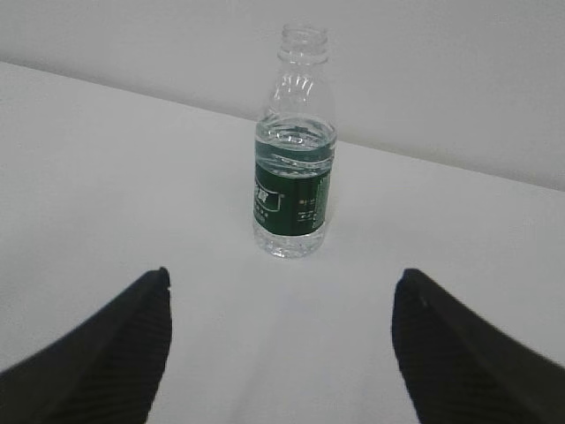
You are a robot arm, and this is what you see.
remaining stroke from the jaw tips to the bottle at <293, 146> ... 7 in
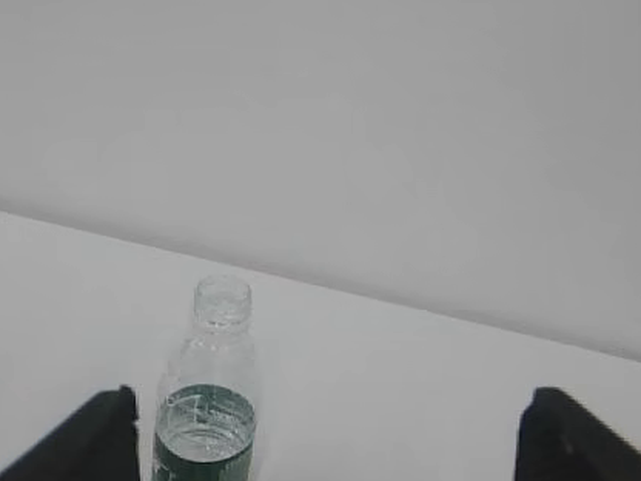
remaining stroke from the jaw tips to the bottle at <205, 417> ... 9 in
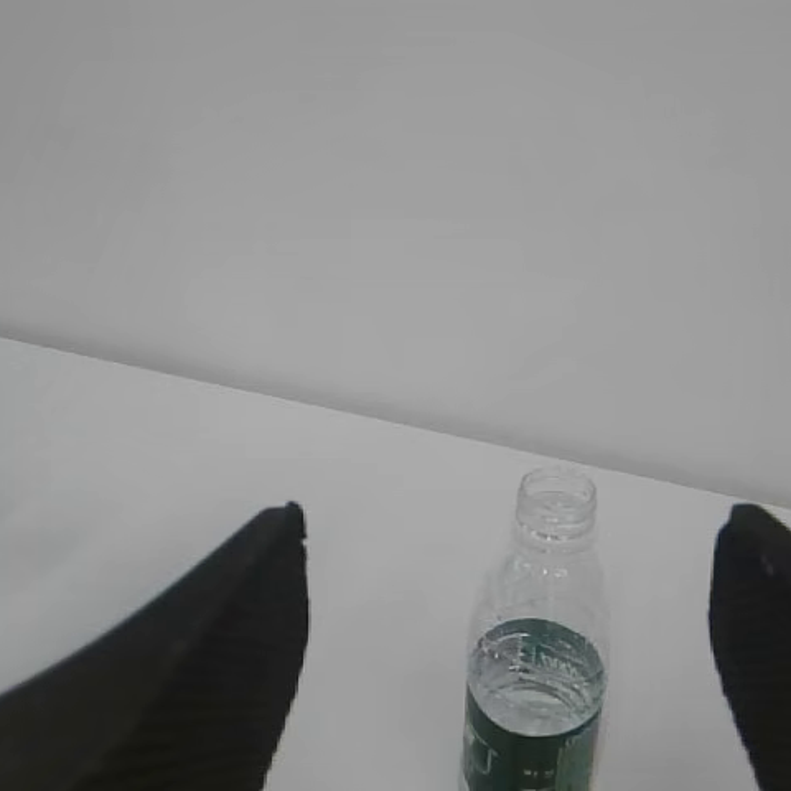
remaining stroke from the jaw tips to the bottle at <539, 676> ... 5 in
